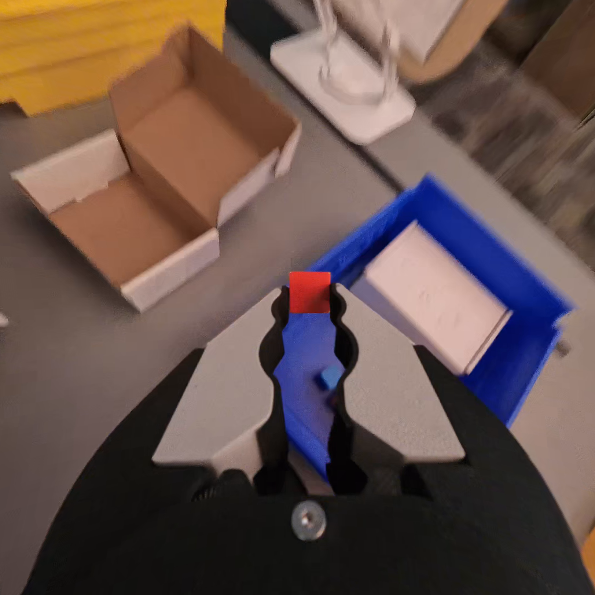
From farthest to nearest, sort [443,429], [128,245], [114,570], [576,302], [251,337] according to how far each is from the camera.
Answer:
1. [576,302]
2. [128,245]
3. [251,337]
4. [443,429]
5. [114,570]

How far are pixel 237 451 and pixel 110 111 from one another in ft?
1.602

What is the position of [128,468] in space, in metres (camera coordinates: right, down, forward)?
(-0.035, 0.036, 0.062)

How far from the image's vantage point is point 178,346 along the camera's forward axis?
310 millimetres

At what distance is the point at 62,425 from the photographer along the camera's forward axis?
0.879ft

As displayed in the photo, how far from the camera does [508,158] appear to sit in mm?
1717

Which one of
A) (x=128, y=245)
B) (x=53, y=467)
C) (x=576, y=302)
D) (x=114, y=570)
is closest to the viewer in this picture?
(x=114, y=570)

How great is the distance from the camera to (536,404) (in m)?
0.359

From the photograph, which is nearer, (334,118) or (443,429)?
(443,429)

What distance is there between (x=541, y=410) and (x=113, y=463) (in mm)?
473

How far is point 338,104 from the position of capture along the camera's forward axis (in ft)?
1.614

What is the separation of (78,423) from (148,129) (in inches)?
11.77

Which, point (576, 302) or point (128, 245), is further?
point (576, 302)

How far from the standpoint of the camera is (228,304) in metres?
0.337

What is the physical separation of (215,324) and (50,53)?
33.2 cm

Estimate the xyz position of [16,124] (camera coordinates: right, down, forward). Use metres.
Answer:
(-0.324, -0.198, 0.374)

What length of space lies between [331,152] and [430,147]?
0.604 feet

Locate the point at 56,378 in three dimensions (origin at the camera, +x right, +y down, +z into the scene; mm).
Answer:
(-222, 76, 281)

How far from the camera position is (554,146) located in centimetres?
185.4

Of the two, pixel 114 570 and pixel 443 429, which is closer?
pixel 114 570

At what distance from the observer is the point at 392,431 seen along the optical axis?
6.6 centimetres

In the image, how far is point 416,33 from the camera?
33.2 cm

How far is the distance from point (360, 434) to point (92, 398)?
0.302 m
